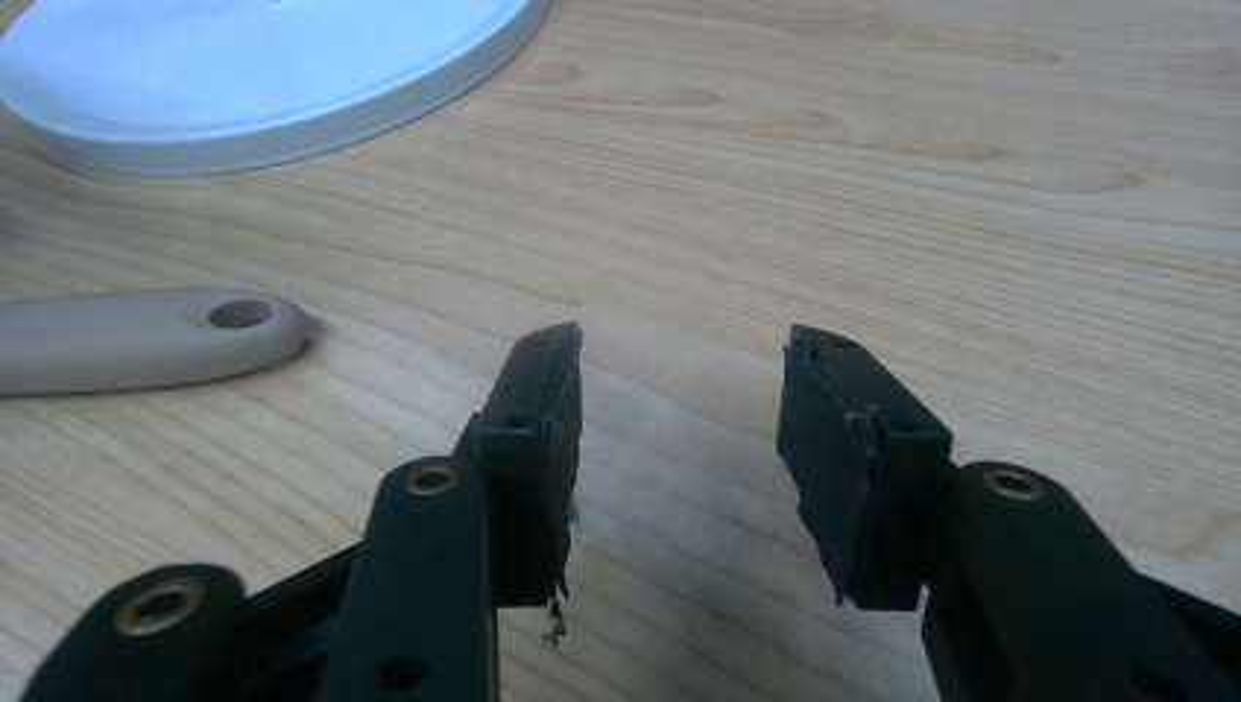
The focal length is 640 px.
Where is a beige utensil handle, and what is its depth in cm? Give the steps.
Pixel: (188, 334)
Endpoints: (150, 290), (156, 384)
Span in the image = √((156 - 150)² + (384 - 290)²) = 94 px
Actual span ≈ 2.1 cm
Distance from the camera = focal length · actual span / span in the image = 640 · 2.1 / 94 = 14.3 cm
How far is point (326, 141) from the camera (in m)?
0.20
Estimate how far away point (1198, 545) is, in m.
0.11
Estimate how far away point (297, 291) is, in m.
0.17
